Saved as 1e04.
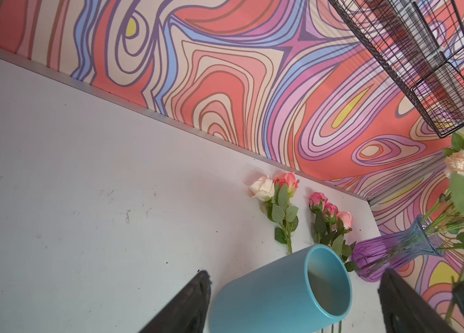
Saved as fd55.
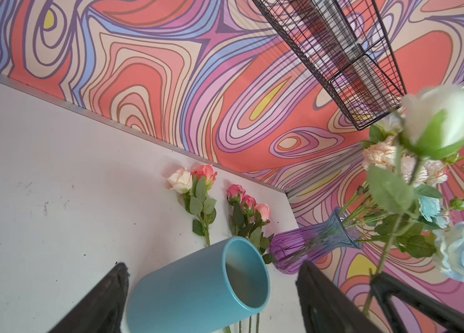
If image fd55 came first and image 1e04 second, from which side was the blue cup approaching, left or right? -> Left.
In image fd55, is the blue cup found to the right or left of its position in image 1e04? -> Left.
